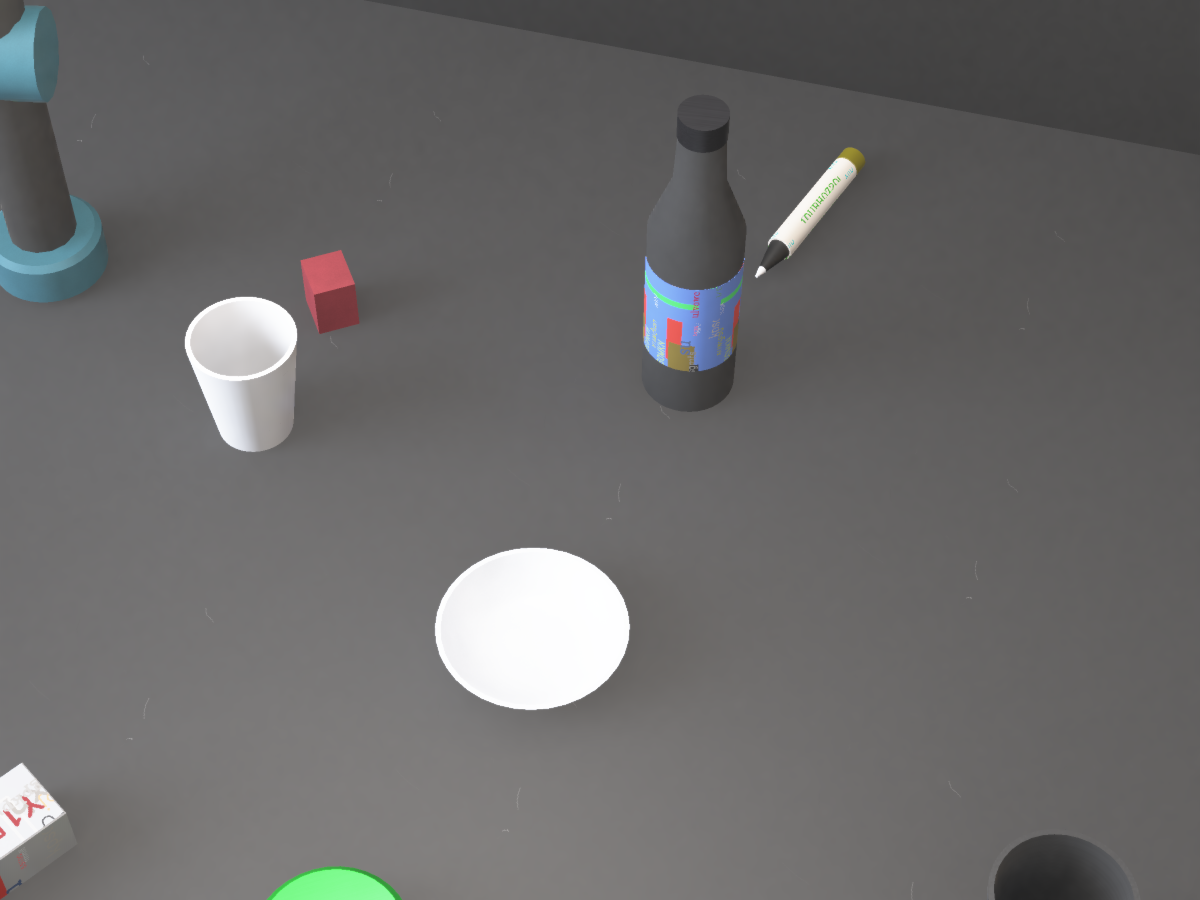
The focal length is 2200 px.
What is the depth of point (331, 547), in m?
1.34
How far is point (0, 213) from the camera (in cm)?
147.0
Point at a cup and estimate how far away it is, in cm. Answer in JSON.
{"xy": [246, 351], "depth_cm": 138.9}
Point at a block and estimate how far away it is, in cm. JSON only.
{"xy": [330, 291], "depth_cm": 142.5}
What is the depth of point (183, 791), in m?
1.24
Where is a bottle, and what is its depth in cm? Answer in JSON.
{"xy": [694, 268], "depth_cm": 130.9}
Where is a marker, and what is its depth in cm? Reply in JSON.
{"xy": [812, 208], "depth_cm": 150.4}
